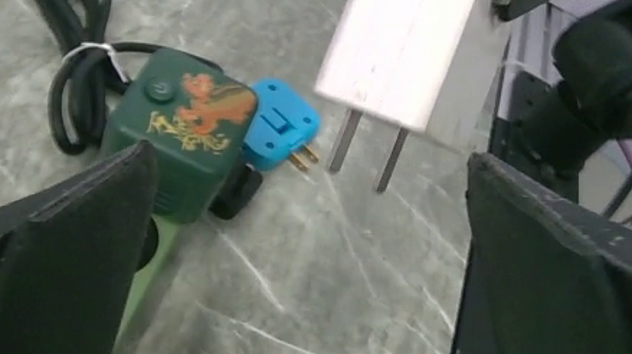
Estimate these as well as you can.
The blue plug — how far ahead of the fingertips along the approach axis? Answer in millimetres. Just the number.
155
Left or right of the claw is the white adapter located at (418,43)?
right
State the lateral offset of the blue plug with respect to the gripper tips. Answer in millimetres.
28 left
